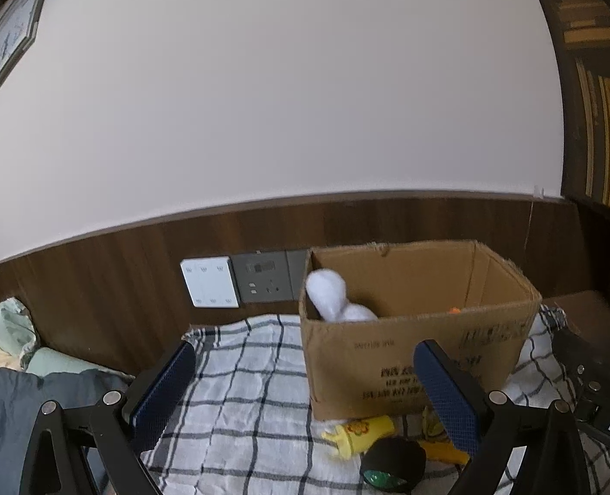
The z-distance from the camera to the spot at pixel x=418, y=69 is 30.7 centimeters.
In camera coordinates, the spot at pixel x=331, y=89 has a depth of 33.5 centimeters.
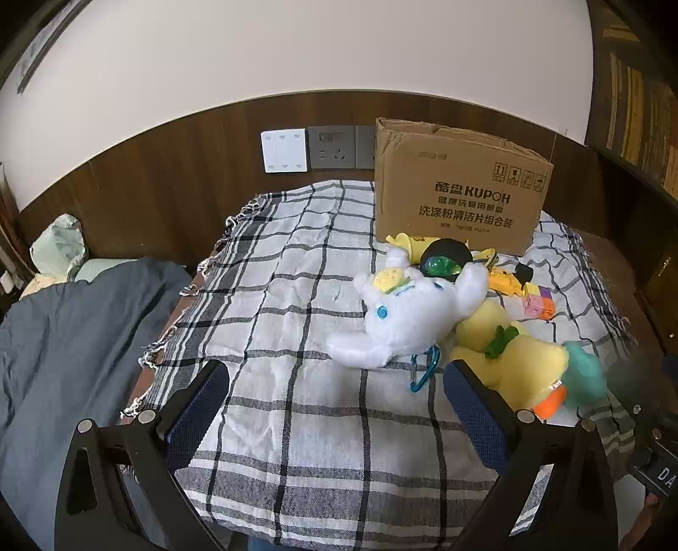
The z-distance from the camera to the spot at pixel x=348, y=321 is 25.6 centimeters.
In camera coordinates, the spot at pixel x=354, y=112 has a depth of 38.7 centimeters.
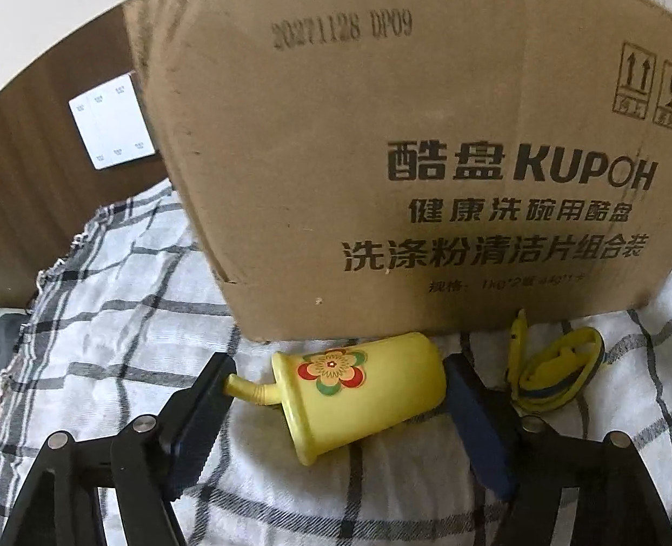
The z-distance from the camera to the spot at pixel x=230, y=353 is 15.1 centimeters.
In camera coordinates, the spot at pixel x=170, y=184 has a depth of 28.8 centimeters.
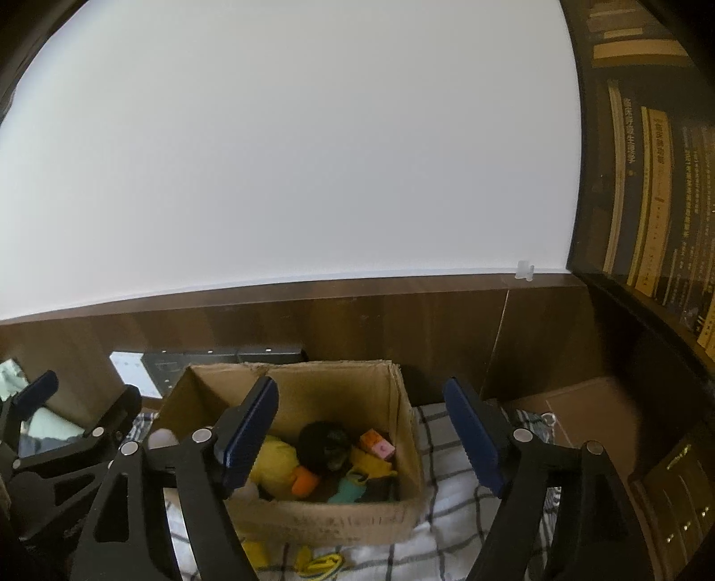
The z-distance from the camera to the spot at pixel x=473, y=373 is 35.4 centimeters.
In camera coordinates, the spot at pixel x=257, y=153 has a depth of 25.0 centimeters.
